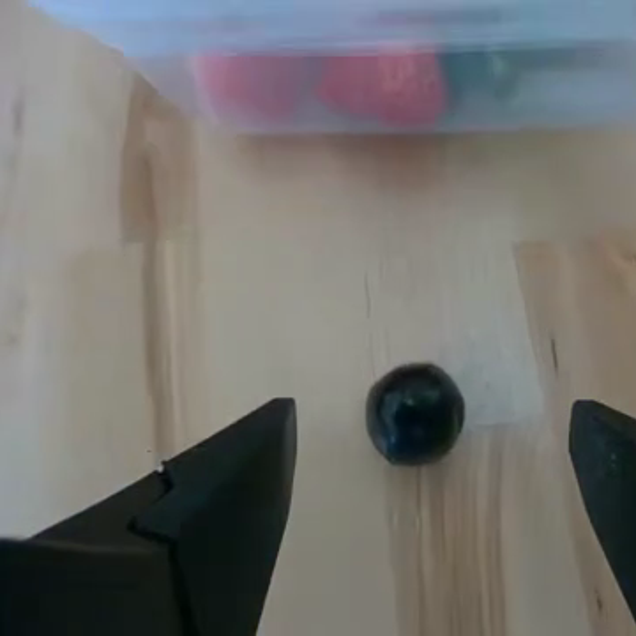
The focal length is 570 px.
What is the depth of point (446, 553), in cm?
14.0
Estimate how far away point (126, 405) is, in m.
0.153
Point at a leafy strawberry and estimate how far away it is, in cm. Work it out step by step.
Pixel: (384, 87)
Edge pixels: (318, 88), (446, 88)
Size in the image = 446 - 318 = 128 px
Real size: about 3.2 cm
Distance from the camera = focal length * real size / size in the image = 570 * 3.2 / 128 = 14.2 cm
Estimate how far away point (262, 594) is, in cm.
8.7
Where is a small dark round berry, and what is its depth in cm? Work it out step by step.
Pixel: (416, 403)
Edge pixels: (415, 364), (415, 463)
Size in the image = 463 - 364 = 99 px
Real size: about 2.3 cm
Distance from the camera = focal length * real size / size in the image = 570 * 2.3 / 99 = 13.2 cm
